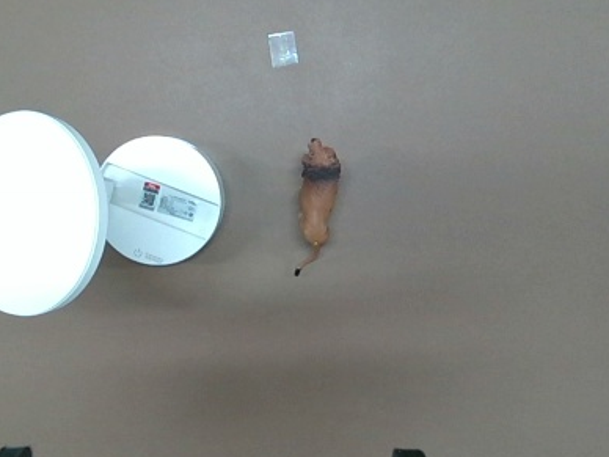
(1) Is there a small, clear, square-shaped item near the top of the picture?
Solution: Yes, there is
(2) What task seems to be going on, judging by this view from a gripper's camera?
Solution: Possibly getting ready to pick up a toy animal
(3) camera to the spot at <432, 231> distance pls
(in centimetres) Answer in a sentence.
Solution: Measured from the camera, the spot at <432, 231> is 58.2 centimeters away.
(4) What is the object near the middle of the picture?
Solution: A toy lion
